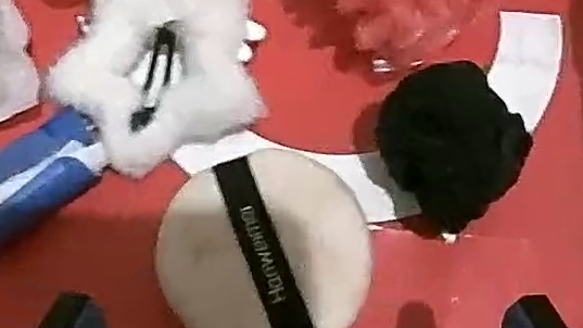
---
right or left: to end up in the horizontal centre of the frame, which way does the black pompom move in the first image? Left.
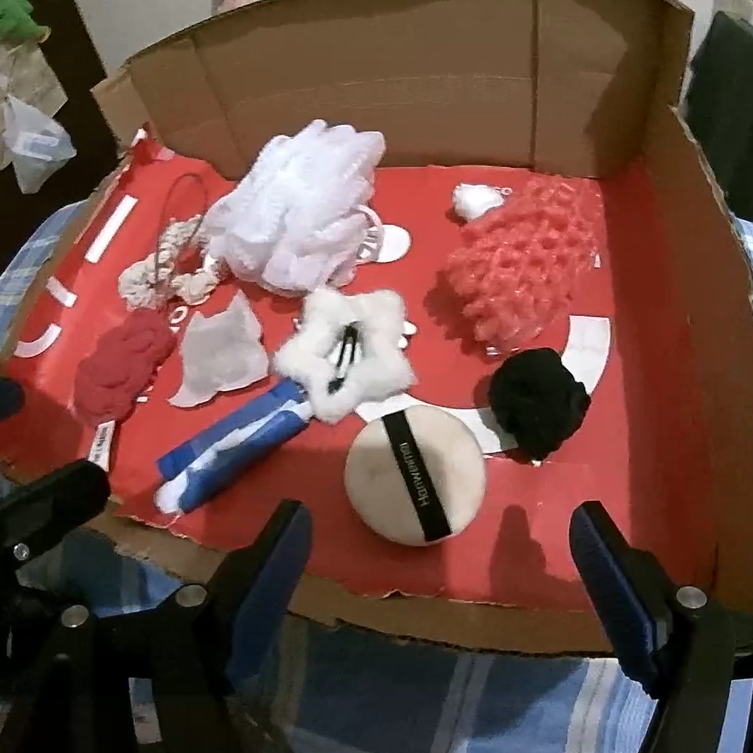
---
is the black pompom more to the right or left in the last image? Right.
